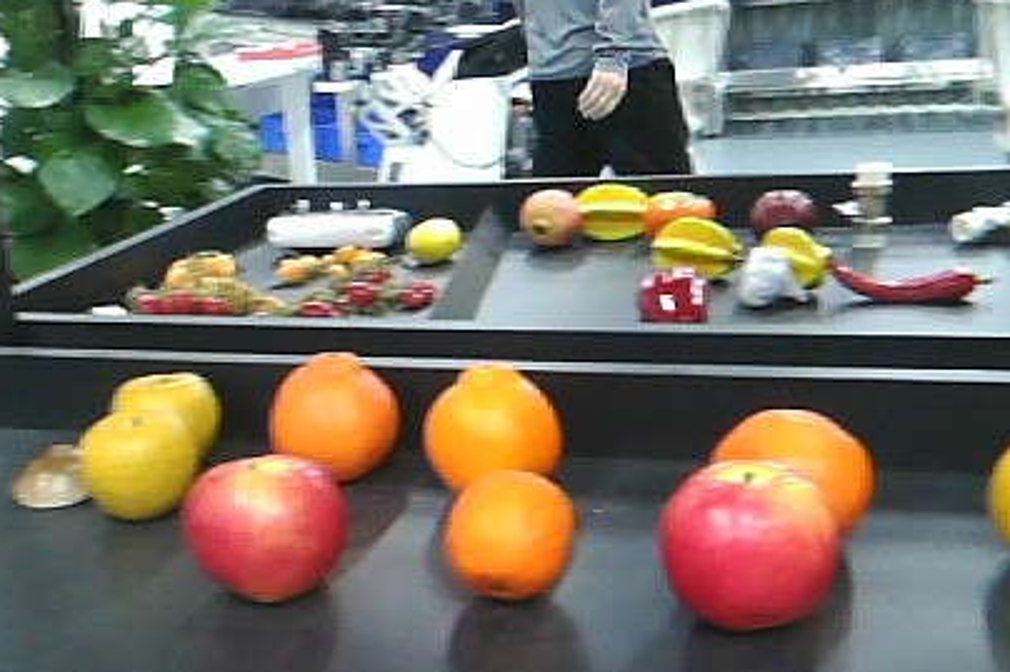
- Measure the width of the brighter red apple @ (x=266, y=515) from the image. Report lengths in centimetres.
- 9.8 cm
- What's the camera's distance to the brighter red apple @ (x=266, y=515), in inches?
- 28.7 in
